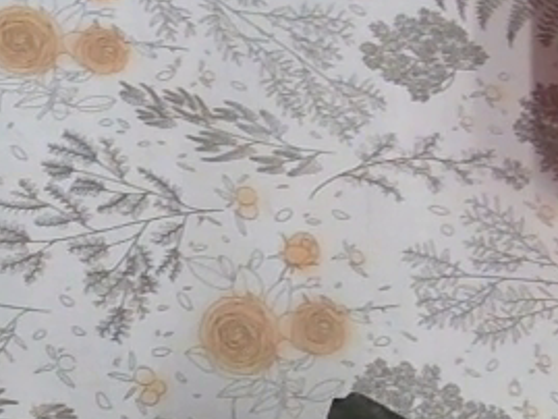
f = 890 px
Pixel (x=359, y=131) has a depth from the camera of 49.5cm.
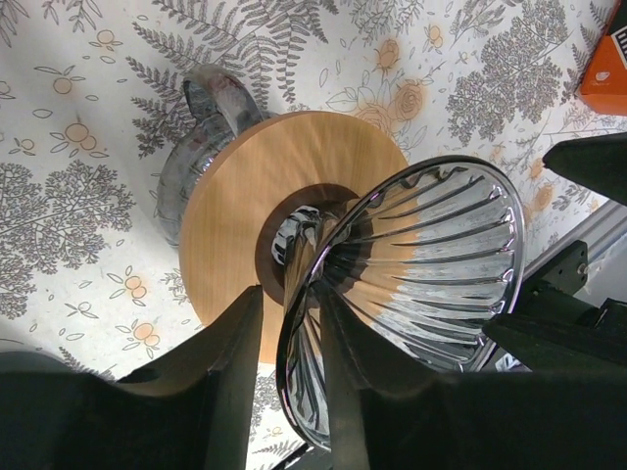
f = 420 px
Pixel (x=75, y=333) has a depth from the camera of 25.5cm.
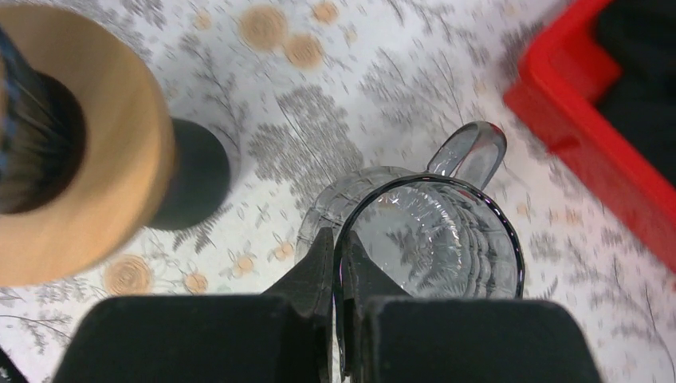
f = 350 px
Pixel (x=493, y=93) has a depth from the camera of 28.7cm.
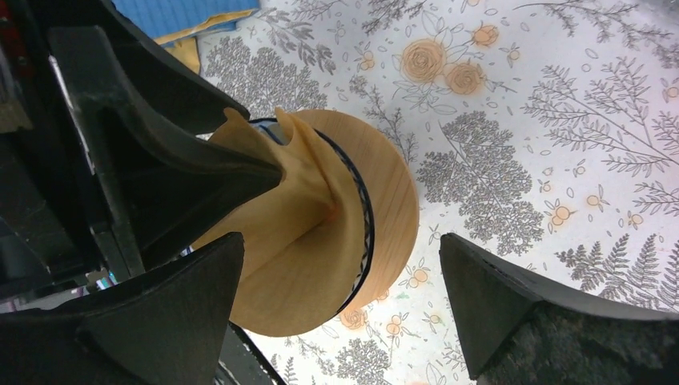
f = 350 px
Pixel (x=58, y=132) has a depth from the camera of 9.6cm.
